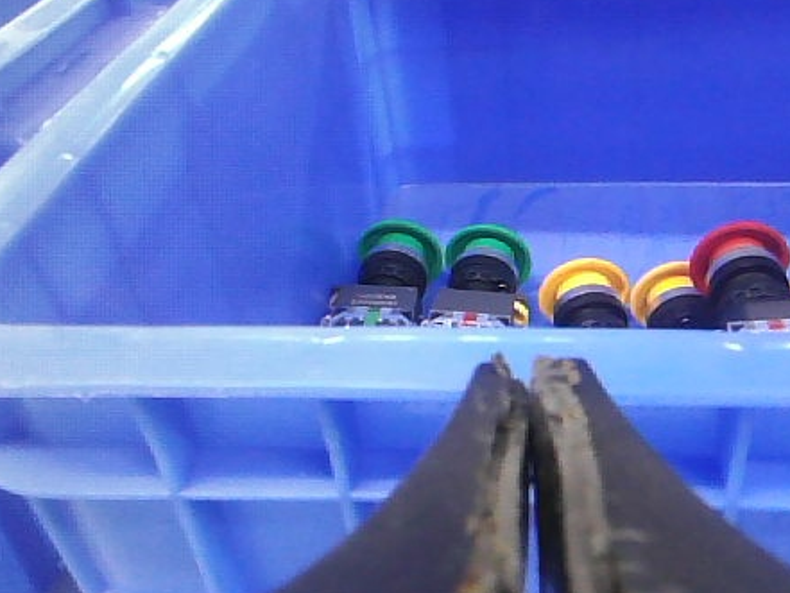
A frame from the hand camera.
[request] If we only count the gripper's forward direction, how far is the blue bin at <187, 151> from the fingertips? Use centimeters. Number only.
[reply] 14
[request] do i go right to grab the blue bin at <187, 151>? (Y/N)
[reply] N.
